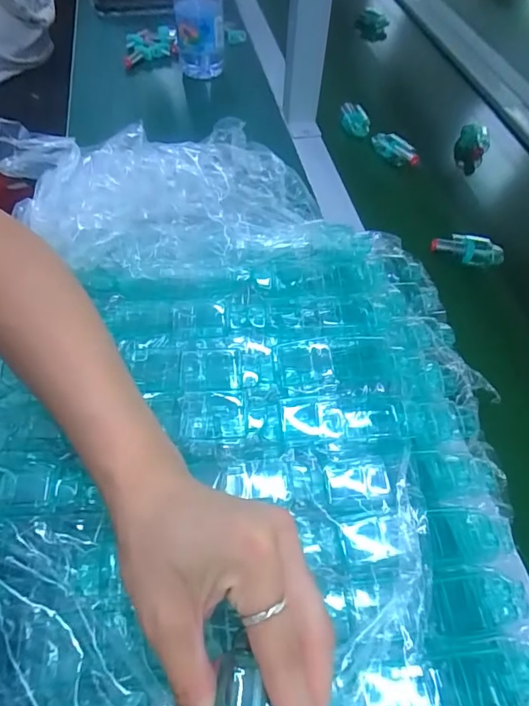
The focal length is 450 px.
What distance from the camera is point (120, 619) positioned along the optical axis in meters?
0.257

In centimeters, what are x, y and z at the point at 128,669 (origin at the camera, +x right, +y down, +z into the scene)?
(-7.5, 17.4, 24.7)

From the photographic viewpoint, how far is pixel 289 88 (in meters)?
0.665

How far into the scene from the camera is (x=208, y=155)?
388 millimetres

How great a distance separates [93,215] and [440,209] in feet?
2.140

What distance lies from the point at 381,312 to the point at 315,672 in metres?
0.266

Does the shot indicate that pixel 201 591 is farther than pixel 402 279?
No

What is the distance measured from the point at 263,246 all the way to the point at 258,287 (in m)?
0.041

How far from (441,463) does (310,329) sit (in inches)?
5.61

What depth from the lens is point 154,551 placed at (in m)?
0.208

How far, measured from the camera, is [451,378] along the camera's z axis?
1.279ft

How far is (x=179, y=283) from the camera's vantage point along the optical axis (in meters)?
0.380

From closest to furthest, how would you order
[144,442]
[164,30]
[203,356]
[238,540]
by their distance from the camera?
[238,540], [144,442], [203,356], [164,30]

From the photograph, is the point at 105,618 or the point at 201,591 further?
the point at 105,618

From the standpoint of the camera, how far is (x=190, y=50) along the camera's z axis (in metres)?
0.668

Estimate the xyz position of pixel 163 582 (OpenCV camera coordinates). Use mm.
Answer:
(-46, 104, 204)

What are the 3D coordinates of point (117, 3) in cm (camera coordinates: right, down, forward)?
(-26.1, -62.0, 79.5)

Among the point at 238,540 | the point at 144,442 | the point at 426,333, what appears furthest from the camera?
the point at 426,333

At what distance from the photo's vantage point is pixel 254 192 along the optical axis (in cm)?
41.8

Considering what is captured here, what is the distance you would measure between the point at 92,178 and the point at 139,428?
8.41 inches

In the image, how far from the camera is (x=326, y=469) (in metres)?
0.317

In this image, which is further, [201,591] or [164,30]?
[164,30]

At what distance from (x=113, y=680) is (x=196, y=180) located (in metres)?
0.357
